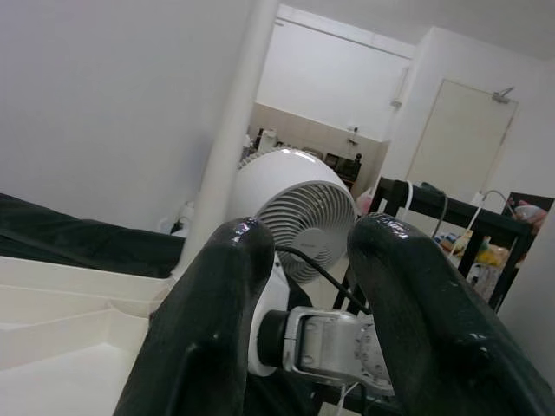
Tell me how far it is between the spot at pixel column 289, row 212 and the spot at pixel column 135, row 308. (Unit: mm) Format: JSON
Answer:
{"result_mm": 360}
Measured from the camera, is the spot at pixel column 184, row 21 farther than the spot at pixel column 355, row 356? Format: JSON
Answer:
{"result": true}
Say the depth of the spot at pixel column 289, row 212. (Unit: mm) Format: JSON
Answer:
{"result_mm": 647}
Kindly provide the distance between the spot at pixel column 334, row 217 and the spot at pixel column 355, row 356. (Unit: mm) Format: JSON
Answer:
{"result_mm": 422}
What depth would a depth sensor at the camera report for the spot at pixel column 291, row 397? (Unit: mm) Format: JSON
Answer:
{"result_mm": 331}
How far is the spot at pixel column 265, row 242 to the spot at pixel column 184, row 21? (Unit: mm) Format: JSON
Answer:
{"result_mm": 967}
